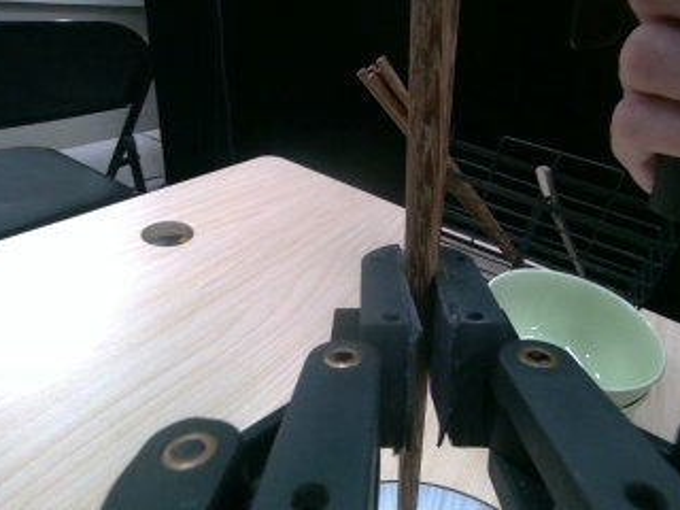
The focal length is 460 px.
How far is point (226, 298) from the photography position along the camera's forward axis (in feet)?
1.333

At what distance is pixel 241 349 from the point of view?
0.359 m

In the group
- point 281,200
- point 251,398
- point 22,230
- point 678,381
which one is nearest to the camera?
point 251,398

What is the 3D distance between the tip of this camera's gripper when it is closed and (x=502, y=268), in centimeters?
41.0

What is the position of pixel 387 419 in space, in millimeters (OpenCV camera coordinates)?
(8, 28, 78)

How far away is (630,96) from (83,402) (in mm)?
336

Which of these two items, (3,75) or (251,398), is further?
(3,75)

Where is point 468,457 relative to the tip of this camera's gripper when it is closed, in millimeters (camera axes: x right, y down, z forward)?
(69, 128, 188)

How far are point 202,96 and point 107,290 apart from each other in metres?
1.221

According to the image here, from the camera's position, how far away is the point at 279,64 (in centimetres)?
136.9

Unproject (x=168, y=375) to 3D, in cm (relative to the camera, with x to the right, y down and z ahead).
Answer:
(-11.9, 8.4, 33.1)

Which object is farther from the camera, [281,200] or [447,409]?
[281,200]

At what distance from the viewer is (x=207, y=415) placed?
0.307 metres

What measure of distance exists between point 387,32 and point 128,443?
1.115m

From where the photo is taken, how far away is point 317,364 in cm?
6.8

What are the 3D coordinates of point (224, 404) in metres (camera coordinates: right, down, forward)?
(-0.077, 0.101, 0.315)

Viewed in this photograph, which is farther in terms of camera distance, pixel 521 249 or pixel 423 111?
pixel 521 249

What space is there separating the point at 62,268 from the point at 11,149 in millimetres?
873

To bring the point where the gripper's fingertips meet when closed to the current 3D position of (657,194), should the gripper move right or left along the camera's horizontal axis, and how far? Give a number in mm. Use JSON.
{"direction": "right", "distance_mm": 87}

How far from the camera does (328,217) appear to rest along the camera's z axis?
0.552 m

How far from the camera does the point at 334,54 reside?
4.110ft

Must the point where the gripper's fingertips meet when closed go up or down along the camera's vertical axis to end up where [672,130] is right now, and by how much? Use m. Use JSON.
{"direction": "up", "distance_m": 0.044}

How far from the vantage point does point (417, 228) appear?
3.42 inches

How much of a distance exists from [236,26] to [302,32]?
242 mm

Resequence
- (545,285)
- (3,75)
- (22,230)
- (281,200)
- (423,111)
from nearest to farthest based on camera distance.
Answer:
1. (423,111)
2. (545,285)
3. (281,200)
4. (3,75)
5. (22,230)

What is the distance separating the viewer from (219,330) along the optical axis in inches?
14.73

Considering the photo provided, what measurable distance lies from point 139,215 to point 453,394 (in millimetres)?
487
